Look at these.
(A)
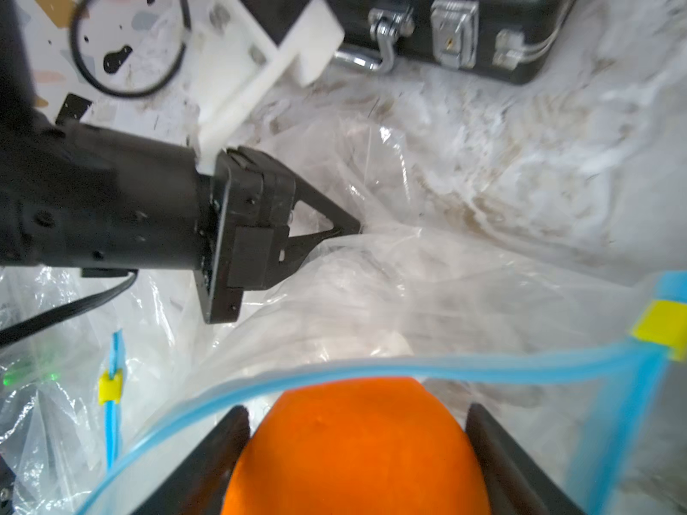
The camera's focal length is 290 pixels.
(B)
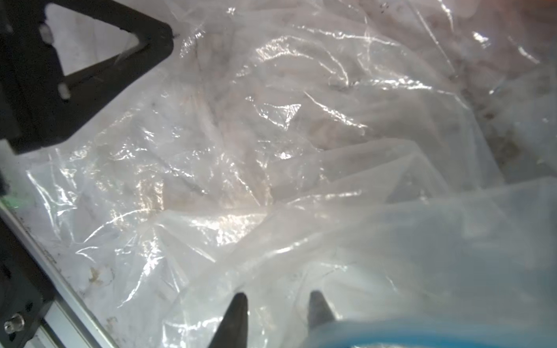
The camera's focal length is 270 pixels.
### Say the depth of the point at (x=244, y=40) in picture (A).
Maybe 12.8 cm.

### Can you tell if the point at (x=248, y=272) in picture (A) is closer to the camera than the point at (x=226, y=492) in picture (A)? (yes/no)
No.

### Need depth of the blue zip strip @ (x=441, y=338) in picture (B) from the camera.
That's 14.6 cm.

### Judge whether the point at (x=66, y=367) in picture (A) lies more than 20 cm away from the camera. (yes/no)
Yes.

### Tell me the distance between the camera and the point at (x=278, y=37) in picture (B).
Close to 15.3 cm.

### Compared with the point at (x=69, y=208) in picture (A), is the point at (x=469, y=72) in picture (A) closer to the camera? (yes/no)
No.

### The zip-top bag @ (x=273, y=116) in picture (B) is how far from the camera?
Around 15.9 cm.

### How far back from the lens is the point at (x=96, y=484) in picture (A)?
25.9 cm or so.

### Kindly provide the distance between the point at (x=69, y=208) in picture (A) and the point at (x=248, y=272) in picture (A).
6.4 cm or so.

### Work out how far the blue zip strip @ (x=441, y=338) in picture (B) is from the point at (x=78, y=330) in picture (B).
Somewhere around 26.3 cm.

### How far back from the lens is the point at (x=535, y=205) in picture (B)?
It's roughly 12.8 cm from the lens.

